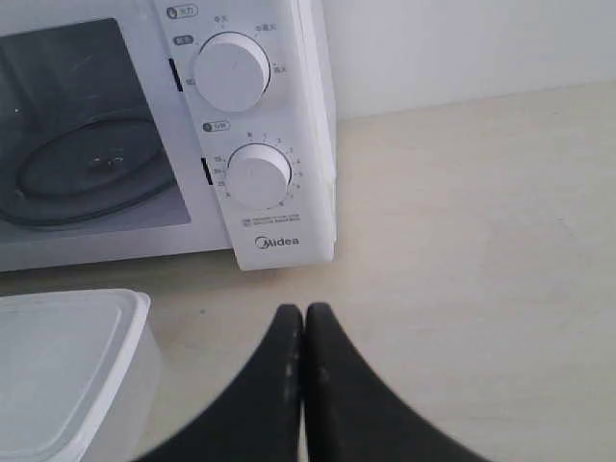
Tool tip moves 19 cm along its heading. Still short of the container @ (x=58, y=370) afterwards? No.
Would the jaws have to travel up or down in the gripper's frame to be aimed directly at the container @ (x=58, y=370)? Down.
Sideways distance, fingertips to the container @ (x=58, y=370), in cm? 15.1 cm to the left.
